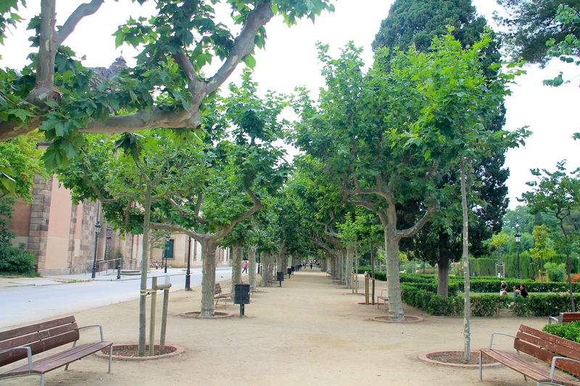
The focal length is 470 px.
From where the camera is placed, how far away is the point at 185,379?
7.08 m

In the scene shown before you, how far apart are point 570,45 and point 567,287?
746 inches

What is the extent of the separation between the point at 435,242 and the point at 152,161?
13.5 metres

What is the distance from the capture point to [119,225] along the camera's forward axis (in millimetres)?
13453

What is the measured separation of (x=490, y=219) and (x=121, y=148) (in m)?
17.5

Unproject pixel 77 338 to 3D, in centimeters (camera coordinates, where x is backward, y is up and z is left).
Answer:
(-742, -230, 335)

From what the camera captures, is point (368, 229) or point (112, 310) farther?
point (368, 229)

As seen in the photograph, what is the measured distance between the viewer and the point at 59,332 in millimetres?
7105

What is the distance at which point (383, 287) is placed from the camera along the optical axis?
35781 millimetres

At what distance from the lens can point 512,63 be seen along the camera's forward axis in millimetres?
9555

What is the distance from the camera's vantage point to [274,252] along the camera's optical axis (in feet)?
114

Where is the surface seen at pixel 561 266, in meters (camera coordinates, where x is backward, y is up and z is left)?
(-41.25, -6.47, -23.77)

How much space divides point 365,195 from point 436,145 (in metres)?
6.86

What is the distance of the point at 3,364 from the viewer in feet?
18.4

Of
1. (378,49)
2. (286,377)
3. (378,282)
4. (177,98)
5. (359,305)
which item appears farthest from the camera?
(378,282)

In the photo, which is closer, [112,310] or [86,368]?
[86,368]

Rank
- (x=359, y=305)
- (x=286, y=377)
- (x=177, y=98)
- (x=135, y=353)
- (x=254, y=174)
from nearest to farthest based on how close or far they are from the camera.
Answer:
1. (x=177, y=98)
2. (x=286, y=377)
3. (x=135, y=353)
4. (x=254, y=174)
5. (x=359, y=305)

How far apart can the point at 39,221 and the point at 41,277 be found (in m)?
4.45

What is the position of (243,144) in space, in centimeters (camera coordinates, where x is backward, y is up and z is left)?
(-1406, 145, 140)

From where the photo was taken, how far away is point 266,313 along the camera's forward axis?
655 inches

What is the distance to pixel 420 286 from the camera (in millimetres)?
23078

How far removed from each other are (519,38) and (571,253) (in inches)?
265

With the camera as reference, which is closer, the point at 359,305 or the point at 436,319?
the point at 436,319
